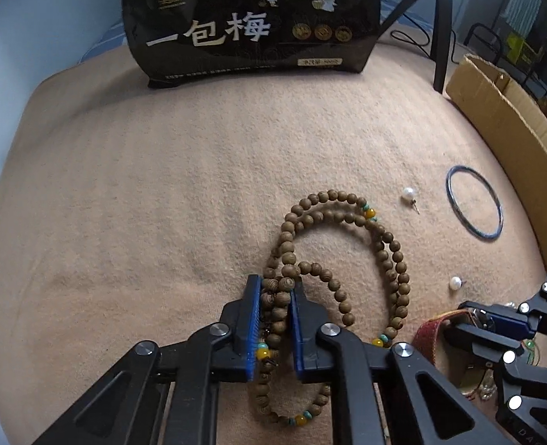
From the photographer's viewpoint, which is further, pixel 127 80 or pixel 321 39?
pixel 127 80

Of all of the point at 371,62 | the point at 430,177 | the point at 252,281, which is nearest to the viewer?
the point at 252,281

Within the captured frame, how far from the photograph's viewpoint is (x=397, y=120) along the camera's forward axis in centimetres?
17.8

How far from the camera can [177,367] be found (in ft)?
0.206

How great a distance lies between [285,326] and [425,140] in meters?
0.187

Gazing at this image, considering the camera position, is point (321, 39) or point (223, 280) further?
point (321, 39)

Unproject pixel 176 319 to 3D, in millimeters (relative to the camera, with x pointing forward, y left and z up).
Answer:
(112, 51, -51)

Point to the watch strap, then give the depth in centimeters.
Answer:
(429, 335), 9.5 centimeters

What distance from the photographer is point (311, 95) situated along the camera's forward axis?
0.612ft

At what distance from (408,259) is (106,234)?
191mm

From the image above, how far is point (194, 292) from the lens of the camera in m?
0.118

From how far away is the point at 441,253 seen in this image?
0.129 m

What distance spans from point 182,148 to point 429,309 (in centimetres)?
19.5

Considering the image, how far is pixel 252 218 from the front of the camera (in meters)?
0.137

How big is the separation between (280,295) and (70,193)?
179 millimetres

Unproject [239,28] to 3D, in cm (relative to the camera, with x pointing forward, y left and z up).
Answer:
(16.0, 3.0, 17.0)

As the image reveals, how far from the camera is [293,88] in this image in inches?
7.48

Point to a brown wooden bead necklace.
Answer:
(384,245)

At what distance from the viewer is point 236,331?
79 mm
